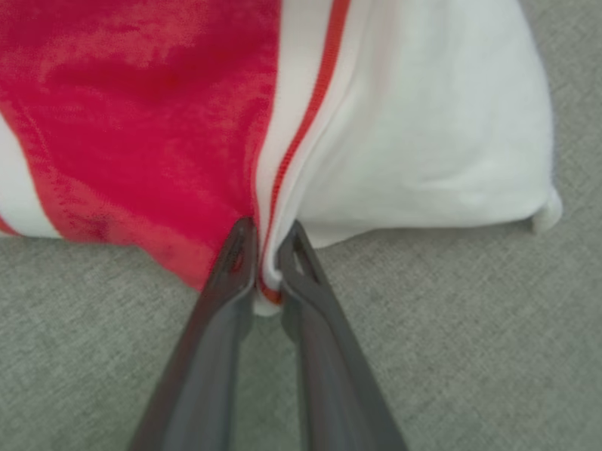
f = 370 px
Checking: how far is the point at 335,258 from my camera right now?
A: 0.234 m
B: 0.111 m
B
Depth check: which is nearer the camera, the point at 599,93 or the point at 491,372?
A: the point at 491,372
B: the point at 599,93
A
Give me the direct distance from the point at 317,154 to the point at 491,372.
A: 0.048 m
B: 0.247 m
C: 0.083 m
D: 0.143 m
C
